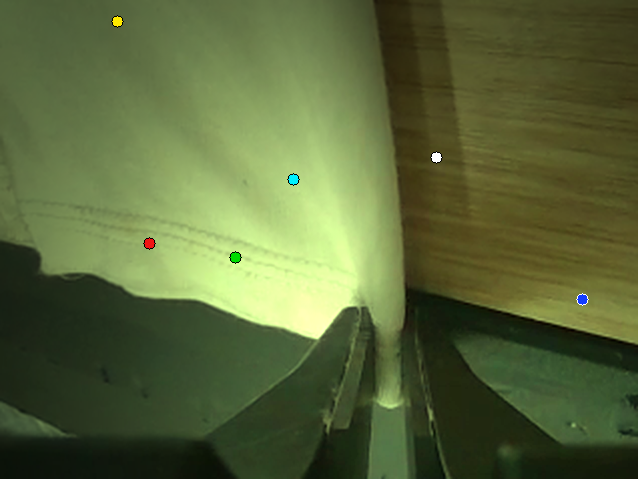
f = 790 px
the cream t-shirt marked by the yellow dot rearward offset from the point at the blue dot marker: 2.3 cm
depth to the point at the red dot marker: 18.2 cm
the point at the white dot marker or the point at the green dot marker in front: The point at the white dot marker
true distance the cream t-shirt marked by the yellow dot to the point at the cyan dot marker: 4.4 cm
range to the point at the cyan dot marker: 14.4 cm
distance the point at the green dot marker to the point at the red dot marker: 2.5 cm
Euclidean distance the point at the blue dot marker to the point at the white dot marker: 3.4 cm
